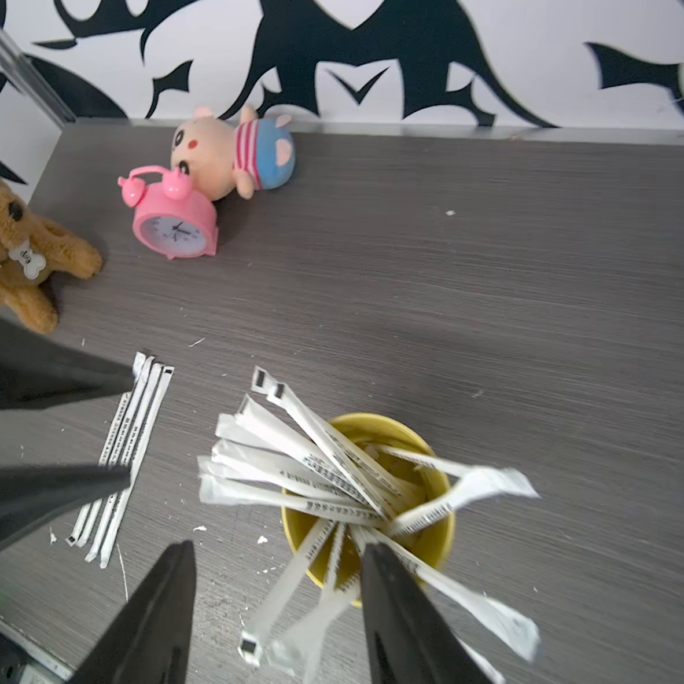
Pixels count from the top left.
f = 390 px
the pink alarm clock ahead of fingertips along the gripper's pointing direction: 0.420 m.
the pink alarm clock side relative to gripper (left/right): Left.
